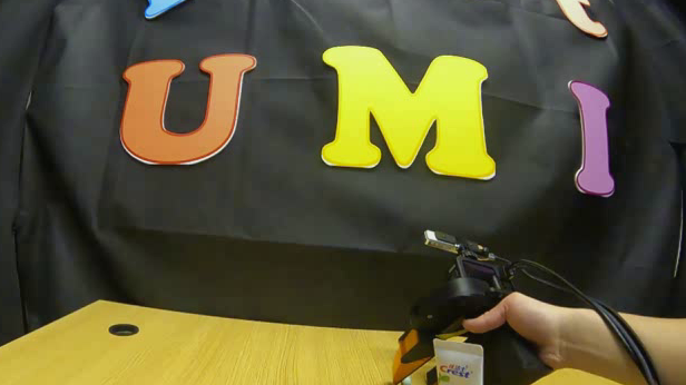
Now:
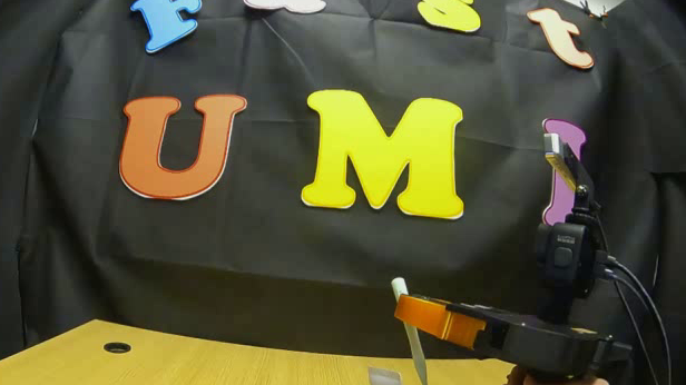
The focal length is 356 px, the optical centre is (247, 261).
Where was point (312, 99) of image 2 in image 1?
[328, 55]
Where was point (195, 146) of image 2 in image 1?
[202, 107]
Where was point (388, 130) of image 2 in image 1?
[411, 86]
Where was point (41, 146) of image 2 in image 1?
[36, 118]
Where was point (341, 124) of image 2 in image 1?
[361, 80]
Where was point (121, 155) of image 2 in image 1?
[122, 120]
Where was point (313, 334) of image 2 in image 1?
[340, 307]
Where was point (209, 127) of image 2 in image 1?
[217, 87]
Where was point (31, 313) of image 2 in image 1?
[31, 295]
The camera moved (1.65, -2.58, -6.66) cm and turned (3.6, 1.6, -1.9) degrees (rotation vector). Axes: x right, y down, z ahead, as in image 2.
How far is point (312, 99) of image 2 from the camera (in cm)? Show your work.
Match in image 1: (328, 55)
Lens distortion: too large to triangulate
Depth by eye ≈ 69.2 cm
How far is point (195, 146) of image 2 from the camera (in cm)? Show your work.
Match in image 1: (202, 107)
Lens distortion: too large to triangulate
Depth by eye ≈ 74.4 cm
